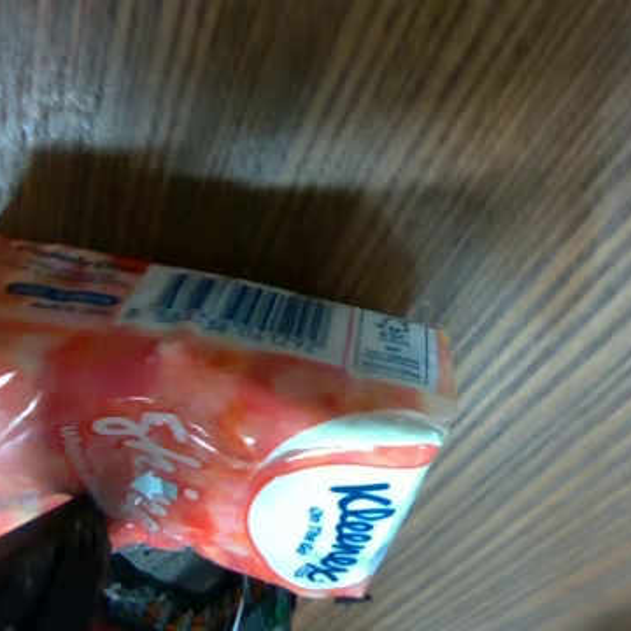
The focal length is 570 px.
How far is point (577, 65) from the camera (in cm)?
7.6
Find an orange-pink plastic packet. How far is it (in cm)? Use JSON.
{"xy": [205, 397], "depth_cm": 7.7}
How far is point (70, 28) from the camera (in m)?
0.071
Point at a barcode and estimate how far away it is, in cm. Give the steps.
Location: (284, 318)
Edge pixels: (156, 294), (330, 326)
Span in the image = √((330 - 156)² + (326 - 294)²) = 177 px
True span ≈ 2.6 cm
Distance from the camera = focal length × true span / span in the image = 570 × 2.6 / 177 = 8.4 cm
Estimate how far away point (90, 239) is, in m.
0.092
